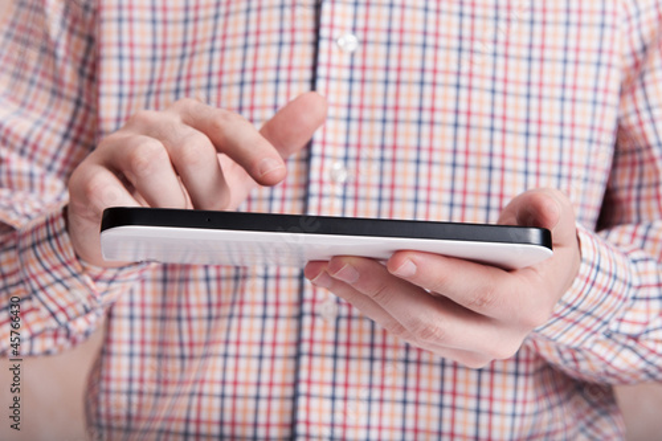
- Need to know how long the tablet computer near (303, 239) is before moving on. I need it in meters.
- Approx. 0.196 meters.
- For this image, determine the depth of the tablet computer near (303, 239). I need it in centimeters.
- Approx. 45.2 centimeters.
